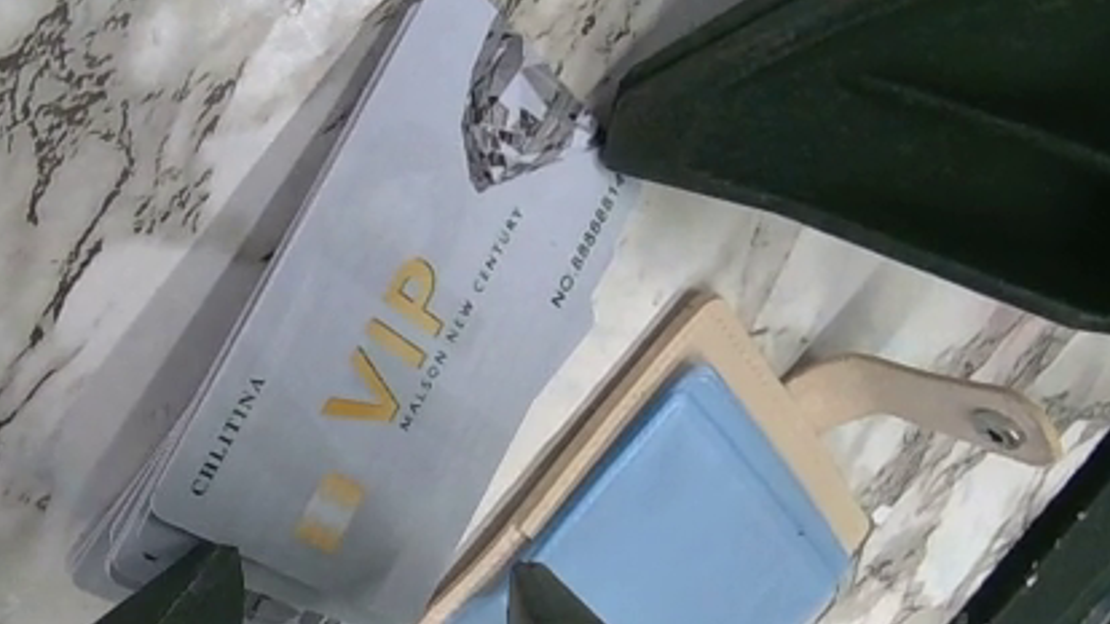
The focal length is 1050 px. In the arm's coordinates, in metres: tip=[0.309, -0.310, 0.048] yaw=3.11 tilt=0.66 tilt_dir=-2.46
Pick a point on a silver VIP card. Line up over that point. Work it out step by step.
Silver VIP card: pixel (422, 306)
Where the gripper would land: (297, 518)
Gap right in the picture ≈ 0.023 m
Gap up in the picture ≈ 0.032 m
Picture right, in the arm's axes = (cos(yaw), sin(yaw)) = (cos(3.11), sin(3.11)) = (-1.000, 0.032)
Picture up, in the arm's axes = (-sin(yaw), cos(yaw)) = (-0.032, -1.000)
Move = gap right · picture right + gap up · picture up = 0.023 · (-1.000, 0.032) + 0.032 · (-0.032, -1.000) = (-0.024, -0.031) m
New position = tip + move = (0.309, -0.310) + (-0.024, -0.031) = (0.285, -0.341) m
Length of the move = √((-0.024)² + (-0.031)²) = 0.039 m
Already lined up (within 0.02 m)? 0.039 ≥ 0.02, so no
